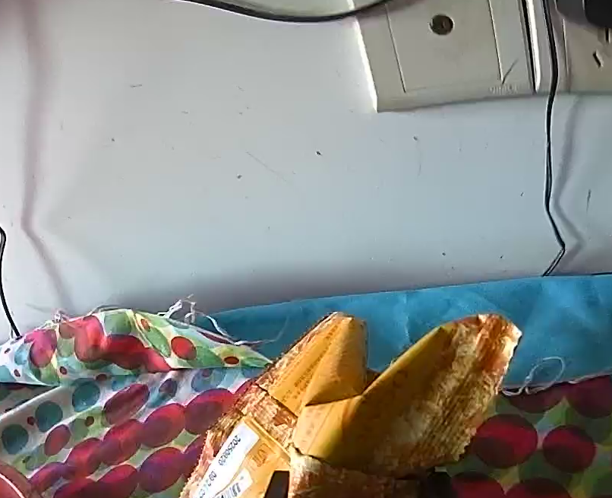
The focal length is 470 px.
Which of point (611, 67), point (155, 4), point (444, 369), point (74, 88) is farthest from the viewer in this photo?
point (74, 88)

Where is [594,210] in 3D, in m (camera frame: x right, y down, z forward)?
(0.162, -0.030, 0.232)

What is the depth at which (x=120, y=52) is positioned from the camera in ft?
0.766

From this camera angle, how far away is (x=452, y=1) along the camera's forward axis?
19.1cm

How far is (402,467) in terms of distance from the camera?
0.096 metres

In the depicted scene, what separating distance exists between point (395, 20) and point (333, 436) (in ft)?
0.614

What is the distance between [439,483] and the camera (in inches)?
3.76

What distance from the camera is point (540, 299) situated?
22.5 centimetres

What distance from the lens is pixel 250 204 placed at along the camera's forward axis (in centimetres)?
27.1

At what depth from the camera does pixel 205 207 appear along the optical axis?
0.908 ft

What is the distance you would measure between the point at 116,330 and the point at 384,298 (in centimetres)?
16.5

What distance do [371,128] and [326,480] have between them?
186 millimetres

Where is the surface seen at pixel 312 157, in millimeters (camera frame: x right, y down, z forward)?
(3, -50, 252)

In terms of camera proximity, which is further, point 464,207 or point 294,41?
point 464,207

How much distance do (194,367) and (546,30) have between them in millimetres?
261

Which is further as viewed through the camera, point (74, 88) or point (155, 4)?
point (74, 88)

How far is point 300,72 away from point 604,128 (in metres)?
0.161

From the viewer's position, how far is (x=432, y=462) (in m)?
0.099

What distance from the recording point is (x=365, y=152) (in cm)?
24.5

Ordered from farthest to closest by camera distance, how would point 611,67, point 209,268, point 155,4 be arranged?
1. point 209,268
2. point 155,4
3. point 611,67

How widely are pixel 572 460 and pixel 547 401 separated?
34mm

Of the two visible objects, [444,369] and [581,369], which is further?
[581,369]

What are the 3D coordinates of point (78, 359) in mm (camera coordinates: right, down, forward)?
(-154, 65, 281)
